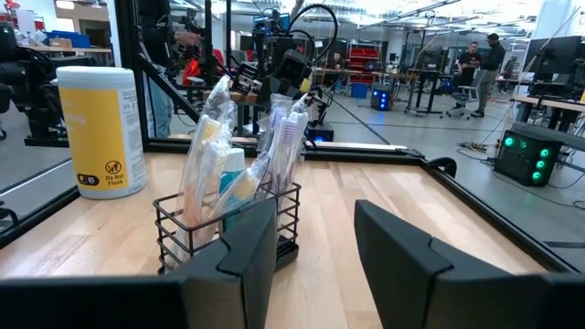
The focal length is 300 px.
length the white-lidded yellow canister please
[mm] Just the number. 212
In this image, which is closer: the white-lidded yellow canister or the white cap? white cap
